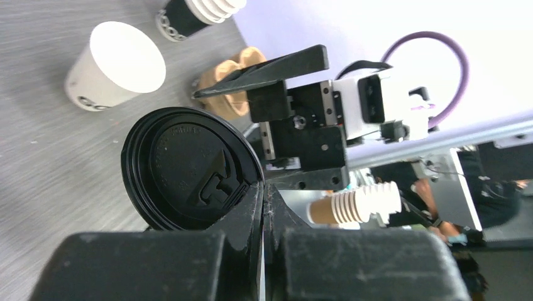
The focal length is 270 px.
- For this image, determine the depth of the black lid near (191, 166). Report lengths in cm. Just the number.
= 17
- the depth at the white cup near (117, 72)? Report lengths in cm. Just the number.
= 30
